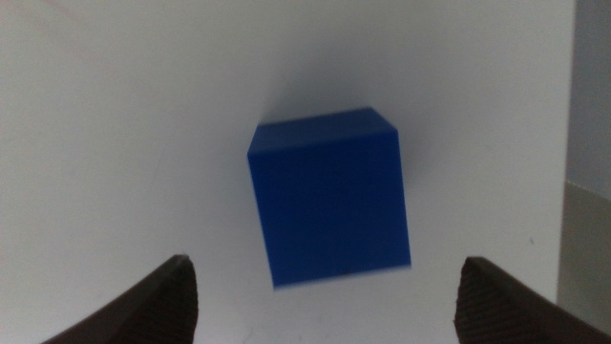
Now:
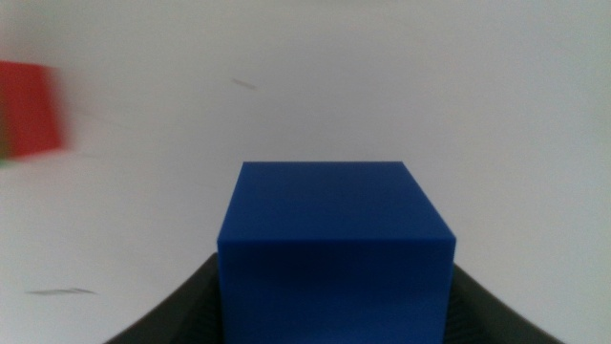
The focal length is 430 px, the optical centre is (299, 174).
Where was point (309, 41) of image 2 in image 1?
out of view
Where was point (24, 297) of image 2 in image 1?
out of view
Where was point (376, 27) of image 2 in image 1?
out of view
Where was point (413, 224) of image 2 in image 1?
on the gripper
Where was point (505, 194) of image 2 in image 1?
out of view
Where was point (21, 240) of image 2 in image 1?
out of view
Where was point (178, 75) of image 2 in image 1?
out of view
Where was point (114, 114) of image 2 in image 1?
out of view
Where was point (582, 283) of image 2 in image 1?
out of view
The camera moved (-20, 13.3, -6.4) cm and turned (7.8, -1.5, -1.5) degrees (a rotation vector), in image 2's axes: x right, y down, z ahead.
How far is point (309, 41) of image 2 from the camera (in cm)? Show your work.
Same point in image 1: out of view, so can't triangulate
Depth ~ 25.4 cm
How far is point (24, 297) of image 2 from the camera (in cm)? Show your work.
Same point in image 1: out of view, so can't triangulate
Depth ~ 27.8 cm
